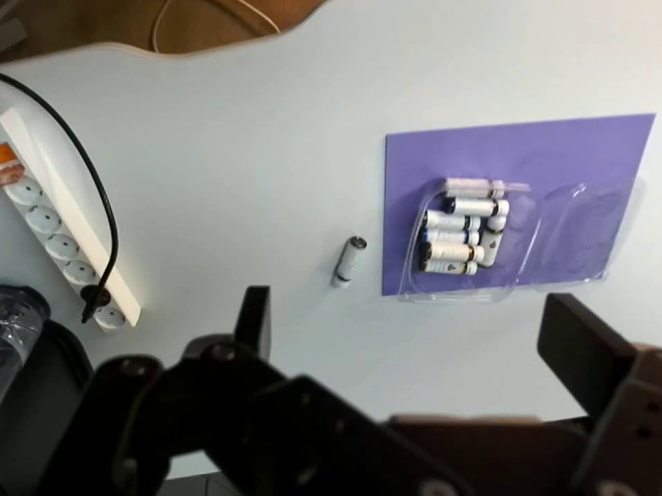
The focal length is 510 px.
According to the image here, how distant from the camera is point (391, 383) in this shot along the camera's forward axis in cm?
87.5

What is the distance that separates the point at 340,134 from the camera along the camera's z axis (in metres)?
0.606

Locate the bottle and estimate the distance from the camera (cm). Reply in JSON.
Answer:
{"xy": [349, 262], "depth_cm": 68.7}

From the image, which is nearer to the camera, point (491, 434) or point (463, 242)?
point (491, 434)

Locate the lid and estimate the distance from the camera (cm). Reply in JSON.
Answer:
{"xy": [590, 235], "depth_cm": 72.2}

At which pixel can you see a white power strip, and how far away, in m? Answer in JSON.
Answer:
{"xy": [52, 233], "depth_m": 0.615}

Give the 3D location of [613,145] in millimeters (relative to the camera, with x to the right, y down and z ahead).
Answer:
(351, -128, 644)

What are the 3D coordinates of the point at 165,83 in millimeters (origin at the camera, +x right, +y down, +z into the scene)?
(-184, -183, 557)

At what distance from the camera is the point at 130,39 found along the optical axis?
1.217 metres

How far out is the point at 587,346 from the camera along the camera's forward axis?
0.447ft

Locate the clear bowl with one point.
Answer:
[518,251]

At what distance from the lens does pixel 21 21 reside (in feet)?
3.836

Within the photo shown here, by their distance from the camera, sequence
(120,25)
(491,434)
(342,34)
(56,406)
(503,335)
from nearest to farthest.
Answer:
(491,434) → (342,34) → (56,406) → (503,335) → (120,25)

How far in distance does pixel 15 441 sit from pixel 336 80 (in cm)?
58.9

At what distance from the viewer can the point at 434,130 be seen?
61.3 cm

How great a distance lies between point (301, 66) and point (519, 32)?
9.42 inches

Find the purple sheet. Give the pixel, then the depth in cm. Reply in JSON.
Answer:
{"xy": [455, 149], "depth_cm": 62.8}

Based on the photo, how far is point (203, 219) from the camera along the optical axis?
0.657 metres

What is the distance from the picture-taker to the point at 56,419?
0.699 m

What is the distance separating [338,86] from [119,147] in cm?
26.7

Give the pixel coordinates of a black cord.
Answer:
(91, 167)

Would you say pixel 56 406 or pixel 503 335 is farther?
pixel 503 335

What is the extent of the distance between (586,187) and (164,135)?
0.540m
